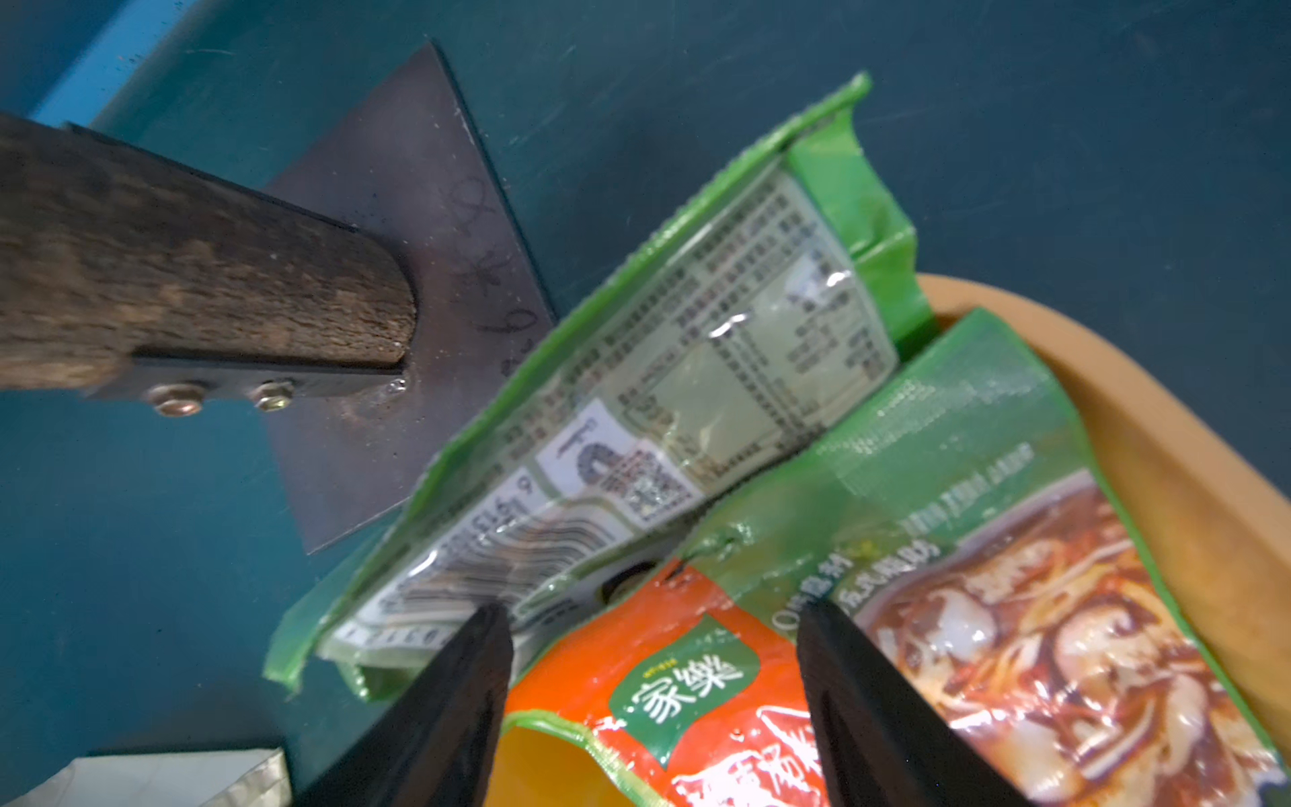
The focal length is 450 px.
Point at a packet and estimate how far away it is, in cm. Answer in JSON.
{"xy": [531, 522], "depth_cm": 8.0}
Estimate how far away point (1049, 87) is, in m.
0.12
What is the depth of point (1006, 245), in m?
0.12
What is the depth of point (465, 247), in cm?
16.9
